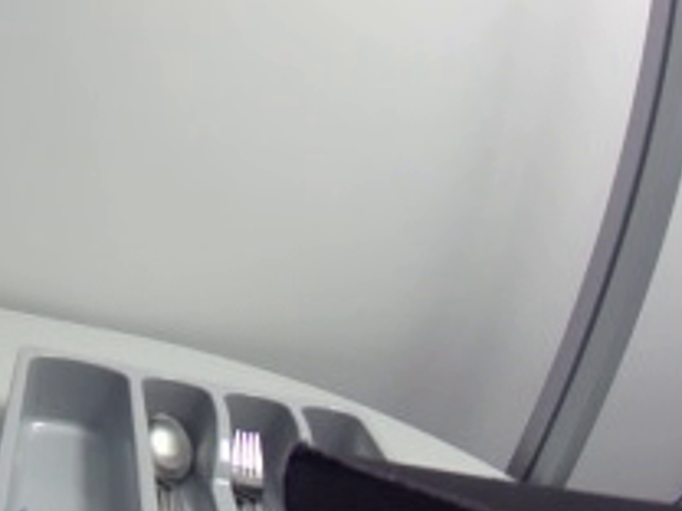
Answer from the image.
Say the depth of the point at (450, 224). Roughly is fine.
The point at (450, 224) sits about 0.91 m away.
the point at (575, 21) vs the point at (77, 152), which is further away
The point at (575, 21) sits farther back.
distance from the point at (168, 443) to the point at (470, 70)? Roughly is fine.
Somewhere around 0.57 m.
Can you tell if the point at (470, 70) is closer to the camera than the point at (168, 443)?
nope
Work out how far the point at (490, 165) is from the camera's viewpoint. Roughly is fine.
It's 0.91 m away.
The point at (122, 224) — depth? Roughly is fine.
It's about 0.77 m away.
